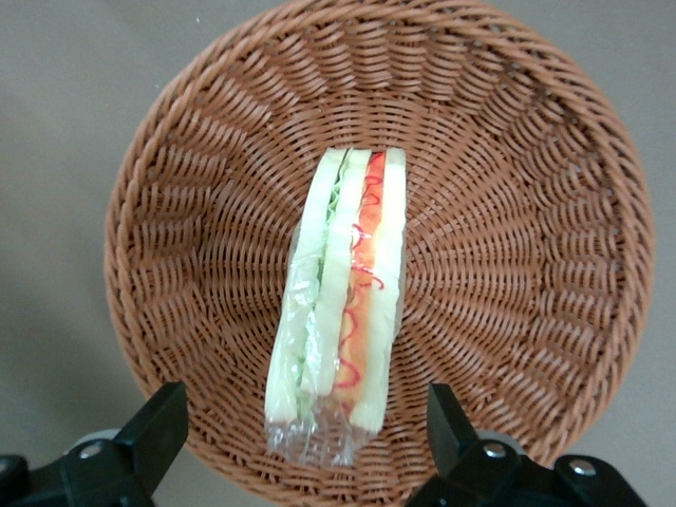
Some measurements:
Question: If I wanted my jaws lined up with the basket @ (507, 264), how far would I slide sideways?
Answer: right by 11.8 centimeters

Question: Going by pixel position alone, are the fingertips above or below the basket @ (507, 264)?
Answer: below

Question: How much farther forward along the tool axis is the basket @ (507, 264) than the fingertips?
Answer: 10.0 centimeters

